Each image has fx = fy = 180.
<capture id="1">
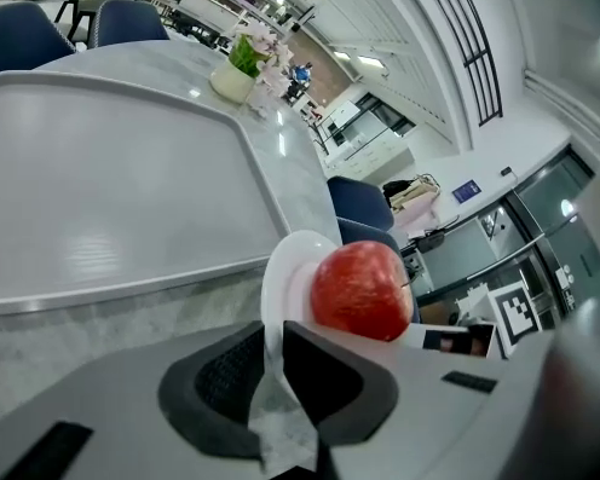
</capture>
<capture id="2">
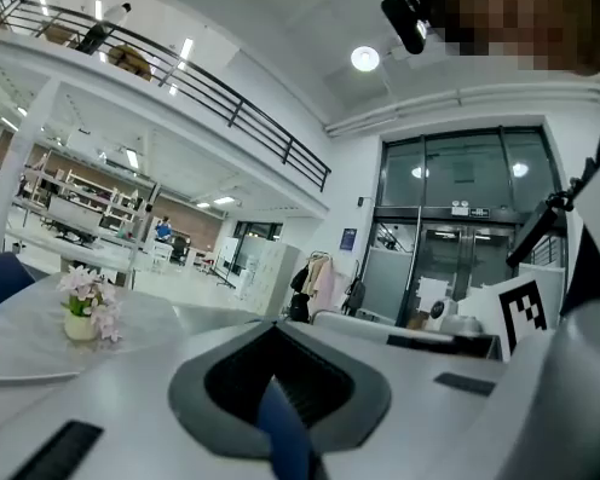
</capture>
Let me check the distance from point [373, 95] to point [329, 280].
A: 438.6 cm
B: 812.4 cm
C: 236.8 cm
A
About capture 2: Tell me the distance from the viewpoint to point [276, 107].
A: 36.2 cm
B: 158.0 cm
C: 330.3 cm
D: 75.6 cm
C
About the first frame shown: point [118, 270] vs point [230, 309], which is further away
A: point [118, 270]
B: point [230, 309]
B
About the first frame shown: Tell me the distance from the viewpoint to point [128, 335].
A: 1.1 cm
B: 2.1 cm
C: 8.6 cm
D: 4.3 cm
C
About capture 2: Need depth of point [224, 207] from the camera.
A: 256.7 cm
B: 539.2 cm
B
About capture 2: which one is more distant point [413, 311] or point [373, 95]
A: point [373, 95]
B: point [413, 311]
A
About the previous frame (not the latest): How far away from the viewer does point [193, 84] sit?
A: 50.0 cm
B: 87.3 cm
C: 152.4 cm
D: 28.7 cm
D
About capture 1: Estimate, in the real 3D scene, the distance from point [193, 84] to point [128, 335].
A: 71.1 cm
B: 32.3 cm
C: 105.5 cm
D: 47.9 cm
D
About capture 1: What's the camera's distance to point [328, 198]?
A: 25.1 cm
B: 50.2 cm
B
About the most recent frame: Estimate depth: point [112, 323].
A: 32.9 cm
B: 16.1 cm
A
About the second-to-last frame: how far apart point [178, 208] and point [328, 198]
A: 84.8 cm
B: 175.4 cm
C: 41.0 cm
C
